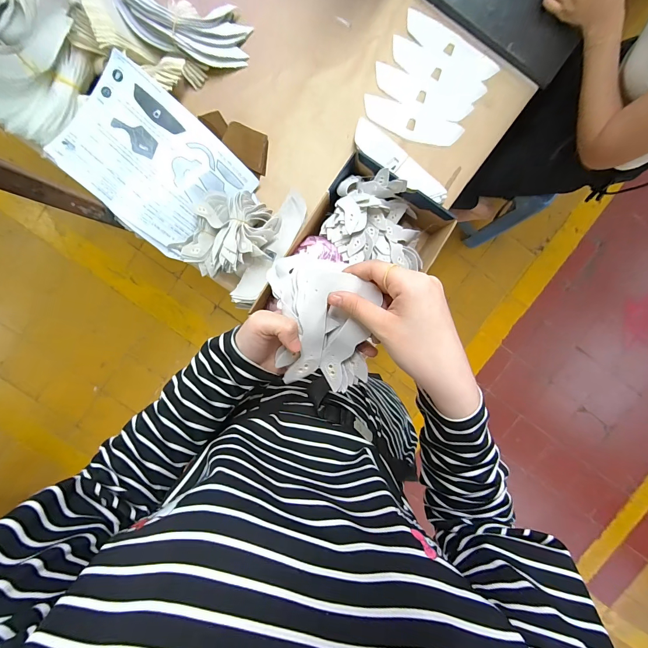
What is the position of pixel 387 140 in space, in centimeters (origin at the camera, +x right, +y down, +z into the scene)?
(11.7, -33.9, 60.4)

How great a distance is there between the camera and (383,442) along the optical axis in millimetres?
416

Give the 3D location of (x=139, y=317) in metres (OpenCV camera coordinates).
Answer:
(-0.762, -0.025, 1.351)

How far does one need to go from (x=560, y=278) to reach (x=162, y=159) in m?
1.564

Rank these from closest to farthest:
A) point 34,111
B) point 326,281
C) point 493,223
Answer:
point 326,281 → point 34,111 → point 493,223

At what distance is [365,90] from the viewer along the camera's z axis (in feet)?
2.042

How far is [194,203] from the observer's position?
59.5 centimetres

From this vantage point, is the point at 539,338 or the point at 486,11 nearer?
the point at 486,11

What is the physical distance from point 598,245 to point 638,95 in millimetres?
1053

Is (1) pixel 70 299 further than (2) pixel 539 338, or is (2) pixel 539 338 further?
(2) pixel 539 338

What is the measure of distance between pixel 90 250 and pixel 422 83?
4.289ft

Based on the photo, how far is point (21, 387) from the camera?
131.8 cm

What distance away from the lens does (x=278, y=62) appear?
2.010 feet

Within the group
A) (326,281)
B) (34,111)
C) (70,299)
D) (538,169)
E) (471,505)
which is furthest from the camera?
(70,299)

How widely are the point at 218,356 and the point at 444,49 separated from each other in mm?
698

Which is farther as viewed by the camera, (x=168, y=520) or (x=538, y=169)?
(x=538, y=169)

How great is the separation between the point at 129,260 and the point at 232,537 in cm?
136.9

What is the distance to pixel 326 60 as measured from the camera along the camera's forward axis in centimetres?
61.6

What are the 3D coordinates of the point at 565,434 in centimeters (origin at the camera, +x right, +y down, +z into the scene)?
(107.8, 49.3, 146.0)

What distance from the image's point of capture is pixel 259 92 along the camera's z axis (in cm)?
62.0

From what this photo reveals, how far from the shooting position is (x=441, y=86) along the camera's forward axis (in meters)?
0.622

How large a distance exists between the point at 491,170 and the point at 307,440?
2.932 ft

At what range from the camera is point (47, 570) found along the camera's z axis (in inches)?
9.14
